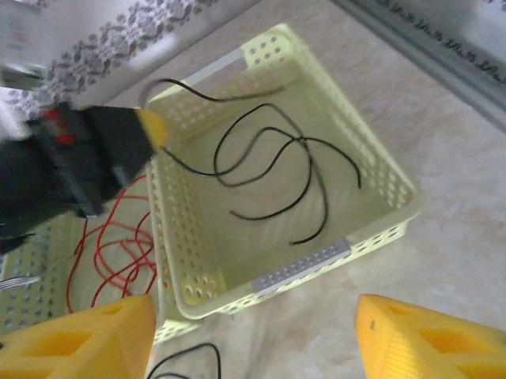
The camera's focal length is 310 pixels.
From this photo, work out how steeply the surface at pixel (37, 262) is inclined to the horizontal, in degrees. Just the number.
87
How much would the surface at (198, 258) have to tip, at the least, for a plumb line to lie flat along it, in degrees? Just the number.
3
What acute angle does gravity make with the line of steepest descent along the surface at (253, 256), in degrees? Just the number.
89
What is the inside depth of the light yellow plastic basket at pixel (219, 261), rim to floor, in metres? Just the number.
0.080
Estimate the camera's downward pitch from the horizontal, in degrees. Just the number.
54
